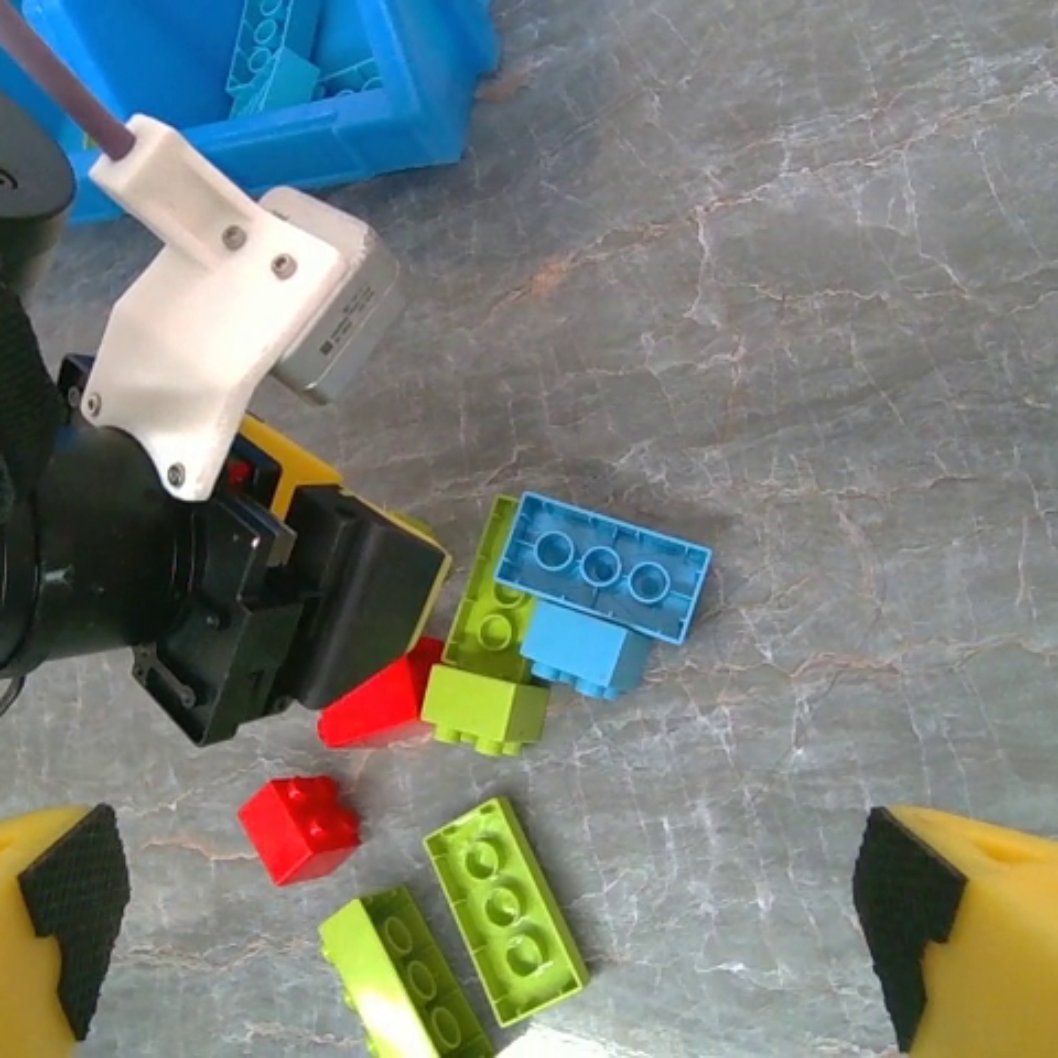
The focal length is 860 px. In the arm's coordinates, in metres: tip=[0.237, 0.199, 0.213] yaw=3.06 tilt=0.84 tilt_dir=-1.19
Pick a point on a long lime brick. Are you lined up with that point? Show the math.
Long lime brick: pixel (512, 924)
Spot straight below the gripper: (774, 792)
Error right in the image ≈ -0.084 m
Error up in the image ≈ -0.042 m
Image right, in the arm's axes = (cos(yaw), sin(yaw)) = (cos(3.06), sin(3.06)) = (-0.997, 0.082)
Image up, in the arm's axes = (-sin(yaw), cos(yaw)) = (-0.082, -0.997)
Move = error right * image right + error up * image up = -0.084 * (-0.997, 0.082) + (-0.042) * (-0.082, -0.997) = (0.087, 0.035) m
New position = tip + move = (0.237, 0.199) + (0.087, 0.035) = (0.324, 0.234) m
Length of the move = sqrt(0.087^2 + 0.035^2) = 0.094 m
Lined up (within 0.02 m)? 0.094 >= 0.02, so no
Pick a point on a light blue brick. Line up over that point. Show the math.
Light blue brick: pixel (616, 571)
Spot straight below the gripper: (774, 792)
Error right in the image ≈ -0.040 m
Error up in the image ≈ 0.069 m
Image right, in the arm's axes = (cos(yaw), sin(yaw)) = (cos(3.06), sin(3.06)) = (-0.997, 0.082)
Image up, in the arm's axes = (-sin(yaw), cos(yaw)) = (-0.082, -0.997)
Move = error right * image right + error up * image up = -0.040 * (-0.997, 0.082) + 0.069 * (-0.082, -0.997) = (0.034, -0.072) m
New position = tip + move = (0.237, 0.199) + (0.034, -0.072) = (0.271, 0.127) m
Length of the move = sqrt(0.034^2 + (-0.072)^2) = 0.080 m
Already lined up (within 0.02 m)? 0.080 >= 0.02, so no
